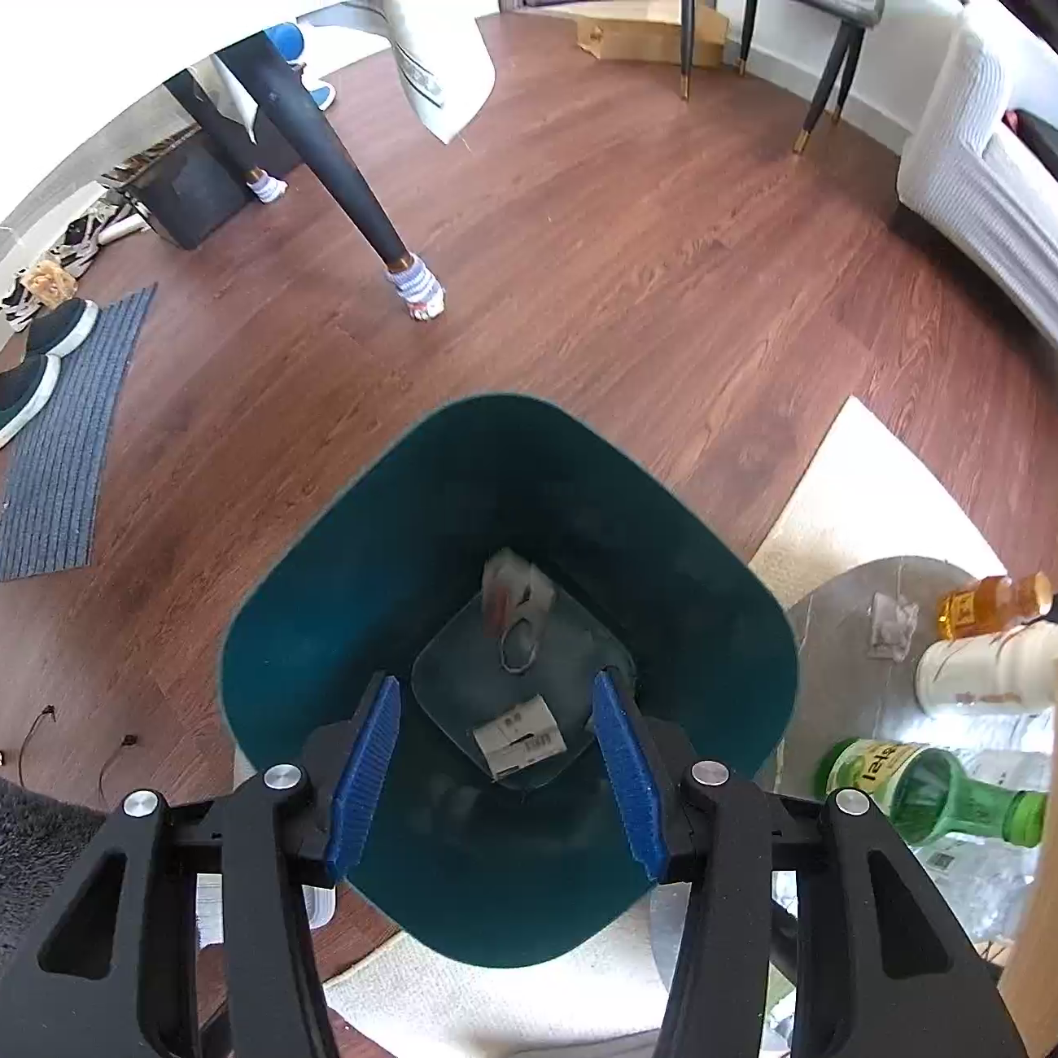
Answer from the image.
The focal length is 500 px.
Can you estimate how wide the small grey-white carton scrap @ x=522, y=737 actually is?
about 2.9 inches

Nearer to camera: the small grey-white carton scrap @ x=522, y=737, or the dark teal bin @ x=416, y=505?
the dark teal bin

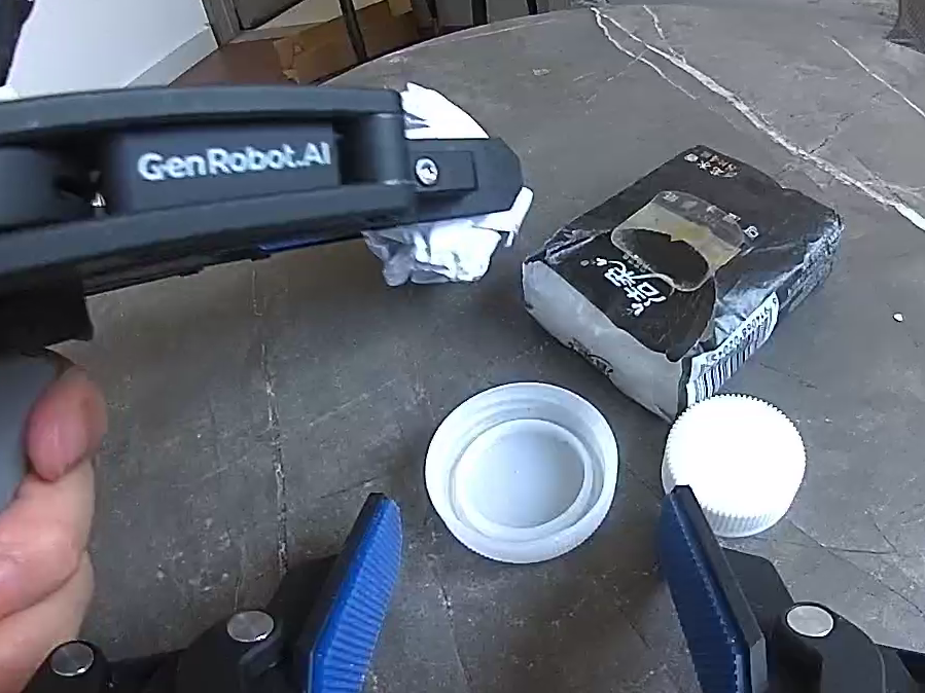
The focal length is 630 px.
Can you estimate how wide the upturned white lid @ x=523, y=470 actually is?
about 1.6 inches

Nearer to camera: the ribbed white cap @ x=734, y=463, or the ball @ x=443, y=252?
the ribbed white cap

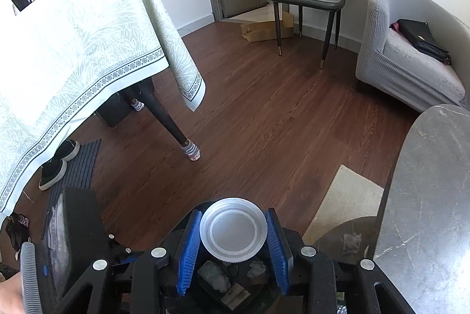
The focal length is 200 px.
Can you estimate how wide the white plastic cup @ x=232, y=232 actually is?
about 1.5 inches

